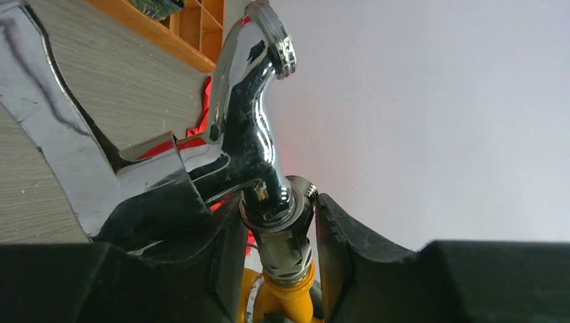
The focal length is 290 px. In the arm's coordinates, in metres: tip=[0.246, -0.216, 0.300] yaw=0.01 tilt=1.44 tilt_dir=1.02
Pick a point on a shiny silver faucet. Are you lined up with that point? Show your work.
Shiny silver faucet: pixel (249, 121)
Where the gripper would land if lowered straight down: left of the image
Error right in the image ≈ -0.059 m (measured parallel to the ground, though from here the point appears right of the landing spot)
Error up in the image ≈ 0.025 m
Image right, in the arm's axes = (cos(yaw), sin(yaw)) = (cos(0.01), sin(0.01)) = (1.000, 0.010)
Image up, in the arm's axes = (-sin(yaw), cos(yaw)) = (-0.010, 1.000)
Move = error right · image right + error up · image up = -0.059 · (1.000, 0.010) + 0.025 · (-0.010, 1.000) = (-0.059, 0.024) m
Goal = tip + move = (0.246, -0.216) + (-0.059, 0.024) = (0.187, -0.192) m
Distance to move = √((-0.059)² + 0.024²) = 0.064 m
Lined up (within 0.02 m)? 0.064 ≥ 0.02, so no
